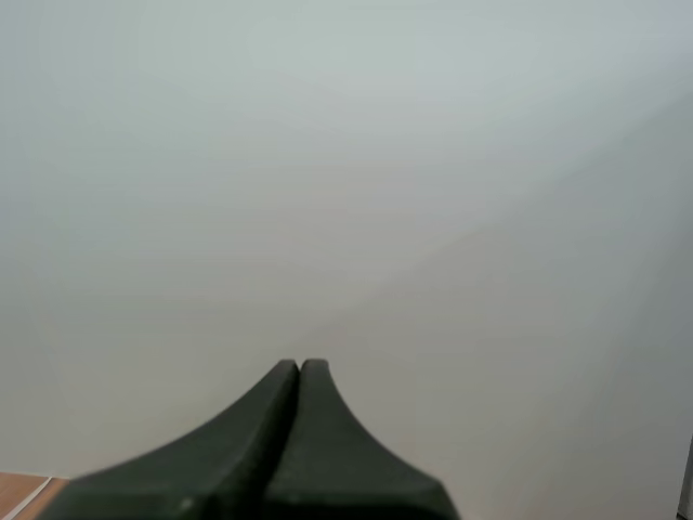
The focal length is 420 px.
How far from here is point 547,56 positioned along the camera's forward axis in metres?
0.46

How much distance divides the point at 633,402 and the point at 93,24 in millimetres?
803

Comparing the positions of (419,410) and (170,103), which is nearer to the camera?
(170,103)

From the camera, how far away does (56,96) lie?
0.50 metres

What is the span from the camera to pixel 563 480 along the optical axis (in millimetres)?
554

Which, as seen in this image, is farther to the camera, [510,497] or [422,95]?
[510,497]

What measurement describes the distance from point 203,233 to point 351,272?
19.3 centimetres

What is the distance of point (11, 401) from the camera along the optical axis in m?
0.60

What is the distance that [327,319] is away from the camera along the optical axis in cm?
53.9

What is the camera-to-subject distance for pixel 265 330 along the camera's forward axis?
0.55 meters

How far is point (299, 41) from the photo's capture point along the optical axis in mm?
480

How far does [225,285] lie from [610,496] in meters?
0.58

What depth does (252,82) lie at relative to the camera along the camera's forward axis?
488mm

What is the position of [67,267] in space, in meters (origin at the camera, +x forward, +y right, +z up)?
(0.551, -0.373, -0.004)

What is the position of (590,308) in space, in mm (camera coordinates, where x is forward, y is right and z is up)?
(510, 295, -54)

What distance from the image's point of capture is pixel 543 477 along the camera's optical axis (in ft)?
1.82

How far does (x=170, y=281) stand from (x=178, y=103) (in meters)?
0.22

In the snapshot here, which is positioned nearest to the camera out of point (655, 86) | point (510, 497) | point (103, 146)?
point (655, 86)

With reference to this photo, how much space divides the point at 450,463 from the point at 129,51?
0.66 meters

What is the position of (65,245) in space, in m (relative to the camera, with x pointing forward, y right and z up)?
(0.541, -0.369, 0.025)

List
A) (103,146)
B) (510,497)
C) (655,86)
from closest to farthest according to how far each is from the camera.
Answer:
1. (655,86)
2. (103,146)
3. (510,497)

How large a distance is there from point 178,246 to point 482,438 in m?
0.47

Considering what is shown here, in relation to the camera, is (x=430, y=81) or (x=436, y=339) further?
(x=436, y=339)
